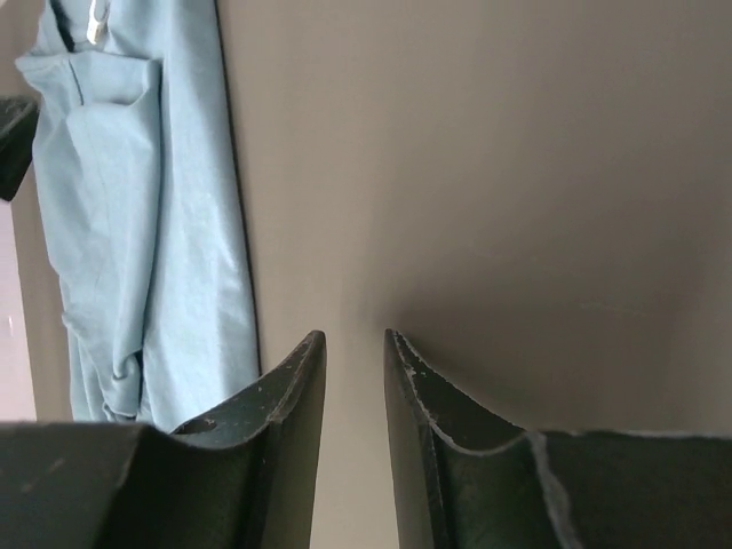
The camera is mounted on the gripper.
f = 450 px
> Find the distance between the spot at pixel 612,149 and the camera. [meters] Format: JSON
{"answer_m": 0.098}
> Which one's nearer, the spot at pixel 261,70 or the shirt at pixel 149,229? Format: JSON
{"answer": "spot at pixel 261,70"}
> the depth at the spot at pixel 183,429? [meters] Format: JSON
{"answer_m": 0.071}
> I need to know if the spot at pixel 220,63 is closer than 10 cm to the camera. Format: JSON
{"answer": false}
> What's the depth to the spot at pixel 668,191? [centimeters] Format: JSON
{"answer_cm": 9.2}
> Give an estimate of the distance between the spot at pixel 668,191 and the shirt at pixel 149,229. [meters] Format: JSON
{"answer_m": 0.235}
